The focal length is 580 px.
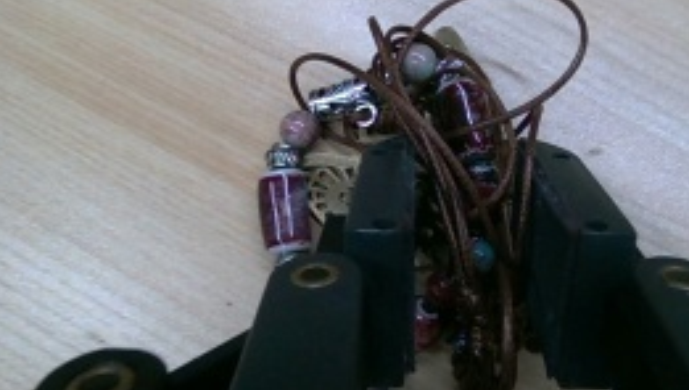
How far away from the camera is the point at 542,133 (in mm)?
112

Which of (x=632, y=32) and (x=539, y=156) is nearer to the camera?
(x=539, y=156)

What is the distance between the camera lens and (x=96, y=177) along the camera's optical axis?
4.89 inches

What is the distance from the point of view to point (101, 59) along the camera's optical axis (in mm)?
131

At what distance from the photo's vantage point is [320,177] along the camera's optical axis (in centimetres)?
10.8

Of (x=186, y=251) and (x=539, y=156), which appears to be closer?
(x=539, y=156)

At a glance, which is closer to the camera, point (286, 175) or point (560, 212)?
point (560, 212)

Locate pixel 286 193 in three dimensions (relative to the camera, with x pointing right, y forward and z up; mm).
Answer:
(-11, 111, 0)

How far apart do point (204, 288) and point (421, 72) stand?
2.32 inches

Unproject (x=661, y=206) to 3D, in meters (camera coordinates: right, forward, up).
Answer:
(0.061, 0.105, -0.002)

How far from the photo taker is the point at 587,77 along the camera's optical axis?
0.370 feet

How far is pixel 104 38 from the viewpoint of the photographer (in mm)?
132

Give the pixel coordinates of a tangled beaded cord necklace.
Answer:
(442, 127)

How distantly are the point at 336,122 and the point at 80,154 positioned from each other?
0.184 ft

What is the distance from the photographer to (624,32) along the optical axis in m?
0.114

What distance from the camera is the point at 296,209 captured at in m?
0.111
